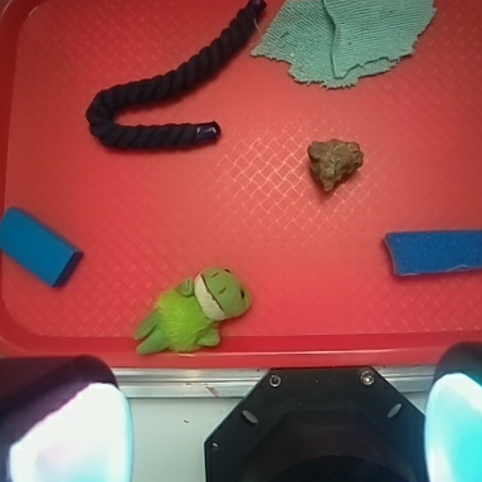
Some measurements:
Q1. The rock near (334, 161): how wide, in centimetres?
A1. Maybe 4 cm.

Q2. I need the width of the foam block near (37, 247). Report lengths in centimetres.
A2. Approximately 3 cm.

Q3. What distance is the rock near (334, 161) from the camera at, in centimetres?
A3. Maybe 28 cm.

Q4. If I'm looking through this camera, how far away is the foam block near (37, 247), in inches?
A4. Somewhere near 11 in.

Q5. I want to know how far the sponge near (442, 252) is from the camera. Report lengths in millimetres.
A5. Looks like 276 mm.

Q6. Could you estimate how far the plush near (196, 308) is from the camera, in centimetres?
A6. Close to 26 cm.

